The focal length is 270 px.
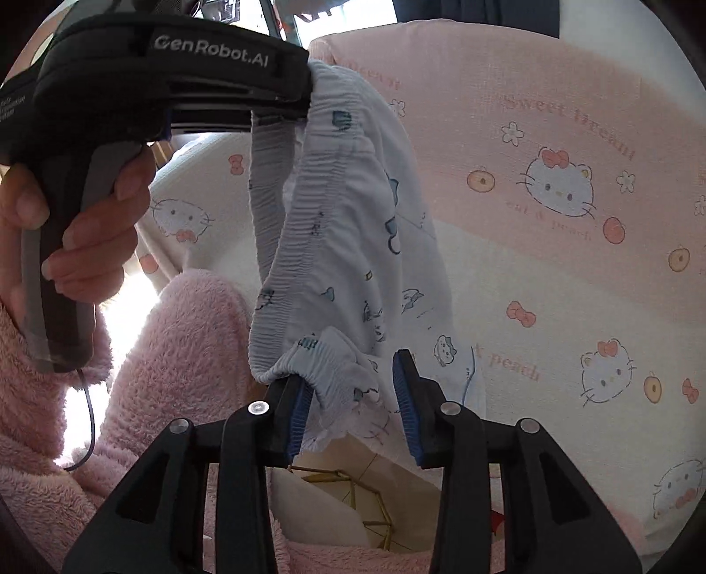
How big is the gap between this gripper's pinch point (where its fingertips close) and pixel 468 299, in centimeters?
32.9

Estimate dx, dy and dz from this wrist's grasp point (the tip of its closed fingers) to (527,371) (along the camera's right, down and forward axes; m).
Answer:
(0.245, 0.077, 0.183)

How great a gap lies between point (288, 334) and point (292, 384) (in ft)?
0.073

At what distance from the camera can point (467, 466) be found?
0.055 metres

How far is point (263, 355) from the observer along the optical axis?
0.108 metres

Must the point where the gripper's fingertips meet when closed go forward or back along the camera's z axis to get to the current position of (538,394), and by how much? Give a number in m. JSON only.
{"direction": "forward", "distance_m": 0.159}

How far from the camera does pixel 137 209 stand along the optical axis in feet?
0.313

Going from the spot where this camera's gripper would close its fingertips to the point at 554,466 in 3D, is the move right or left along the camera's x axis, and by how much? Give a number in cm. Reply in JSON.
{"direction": "right", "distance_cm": 5.5}

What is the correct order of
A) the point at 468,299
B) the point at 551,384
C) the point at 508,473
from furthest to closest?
the point at 468,299
the point at 551,384
the point at 508,473

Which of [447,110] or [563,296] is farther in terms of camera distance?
[447,110]

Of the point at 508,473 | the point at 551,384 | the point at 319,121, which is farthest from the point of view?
the point at 551,384

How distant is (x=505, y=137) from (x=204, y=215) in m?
0.685

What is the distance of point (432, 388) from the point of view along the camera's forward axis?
0.089m

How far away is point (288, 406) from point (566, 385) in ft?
1.292

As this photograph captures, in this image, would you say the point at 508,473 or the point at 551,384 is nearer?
the point at 508,473

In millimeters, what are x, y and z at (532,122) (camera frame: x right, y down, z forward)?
(374, -350, 390)

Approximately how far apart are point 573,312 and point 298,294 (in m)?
0.453

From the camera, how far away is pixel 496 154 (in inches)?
18.90

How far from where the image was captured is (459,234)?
1.585 ft

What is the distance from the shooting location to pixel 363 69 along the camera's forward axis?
53.8 cm

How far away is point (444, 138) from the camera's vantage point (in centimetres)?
53.5

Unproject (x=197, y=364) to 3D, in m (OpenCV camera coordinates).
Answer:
(-0.193, 0.091, 0.290)

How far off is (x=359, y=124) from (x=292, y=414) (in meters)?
0.105

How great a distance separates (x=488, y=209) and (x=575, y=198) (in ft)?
0.700

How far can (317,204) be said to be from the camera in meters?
0.095

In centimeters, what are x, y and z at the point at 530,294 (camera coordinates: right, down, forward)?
(29.4, 0.6, 38.0)

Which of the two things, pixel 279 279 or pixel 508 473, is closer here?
pixel 508 473
